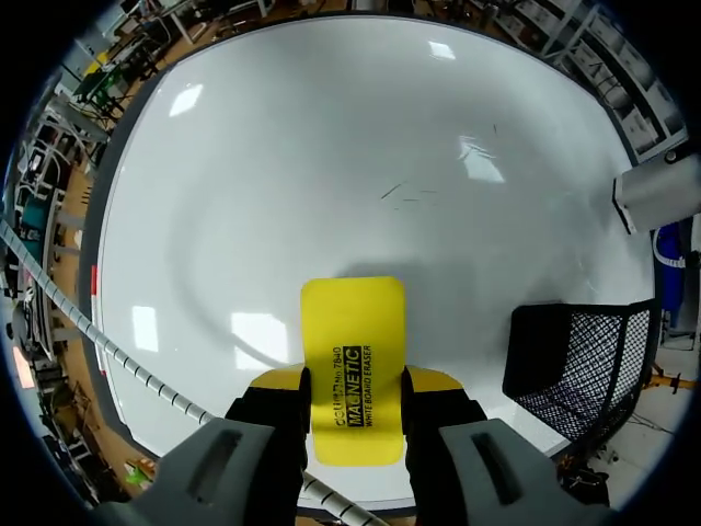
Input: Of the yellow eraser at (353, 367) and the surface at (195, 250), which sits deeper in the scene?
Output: In terms of distance to the camera, between the yellow eraser at (353, 367) and the surface at (195, 250) the larger belongs to the surface at (195, 250).
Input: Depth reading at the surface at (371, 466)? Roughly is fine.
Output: From the viewpoint of this photo, the surface at (371, 466) is 9 cm away.
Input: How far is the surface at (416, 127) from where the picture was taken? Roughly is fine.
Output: The camera sees the surface at (416, 127) at a depth of 15 cm.
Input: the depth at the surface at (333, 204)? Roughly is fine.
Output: From the viewpoint of this photo, the surface at (333, 204) is 15 cm away.
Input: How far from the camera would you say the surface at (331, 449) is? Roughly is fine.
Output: The camera sees the surface at (331, 449) at a depth of 9 cm.
